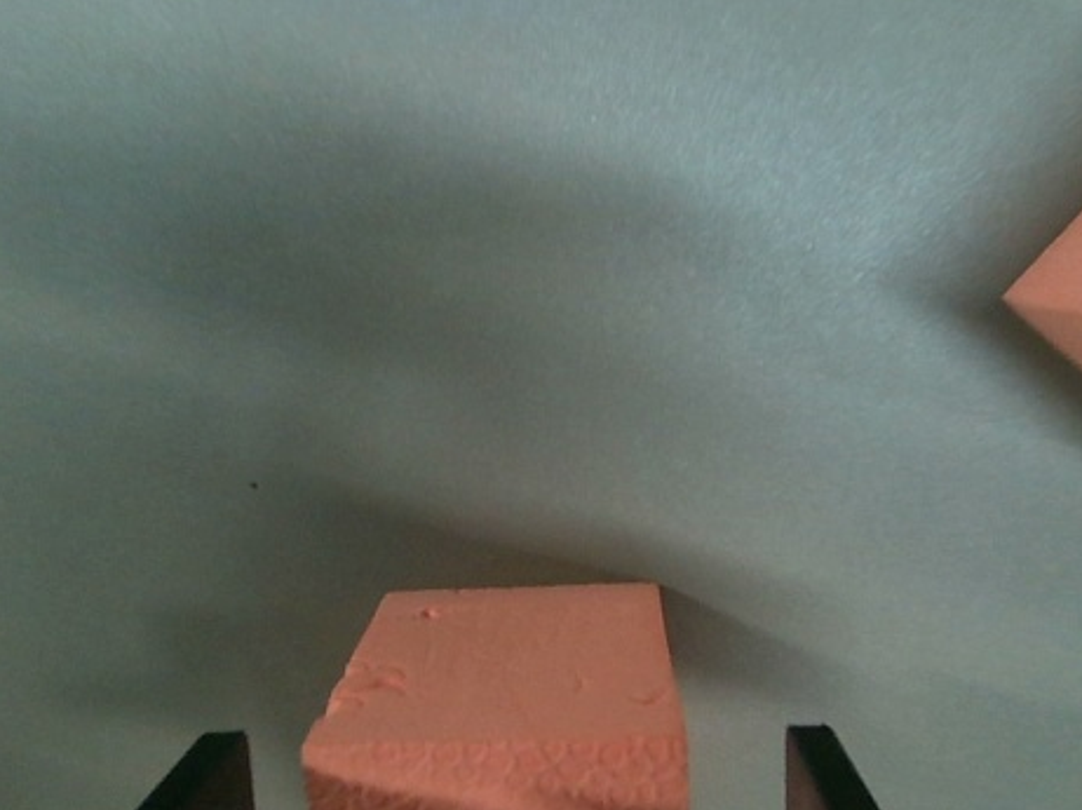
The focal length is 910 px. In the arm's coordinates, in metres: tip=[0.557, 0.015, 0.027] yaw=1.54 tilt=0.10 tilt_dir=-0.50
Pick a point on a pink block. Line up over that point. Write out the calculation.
Pink block: pixel (498, 764)
Spot straight below the gripper: (520, 740)
Gap right in the image ~ 0.001 m
Gap up in the image ~ 0.013 m (measured in the arm's xy plane; from this camera angle, the point appears below the landing spot)
Image right, in the arm's axes = (cos(yaw), sin(yaw)) = (cos(1.54), sin(1.54)) = (0.031, 1.000)
Image up, in the arm's axes = (-sin(yaw), cos(yaw)) = (-1.000, 0.031)
Move = gap right * image right + gap up * image up = 0.001 * (0.031, 1.000) + 0.013 * (-1.000, 0.031) = (-0.013, 0.001) m
Goal = tip + move = (0.557, 0.015) + (-0.013, 0.001) = (0.544, 0.016) m
Distance to move = sqrt((-0.013)**2 + 0.001**2) = 0.013 m
Lined up already (within 0.02 m)? 0.013 < 0.02, so yes
